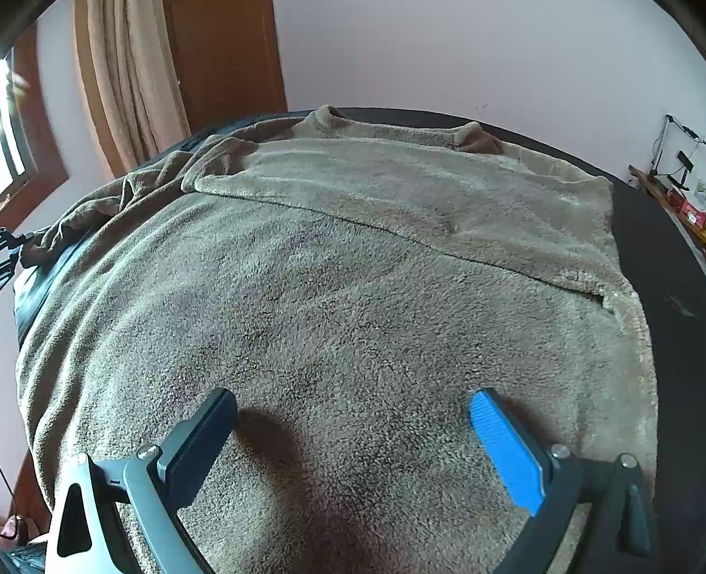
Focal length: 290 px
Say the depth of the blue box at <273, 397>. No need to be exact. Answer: The camera can't see the blue box from here.
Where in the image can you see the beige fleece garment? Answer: <350, 288>
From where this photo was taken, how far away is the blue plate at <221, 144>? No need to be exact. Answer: This image doesn't seem to have a blue plate in it.
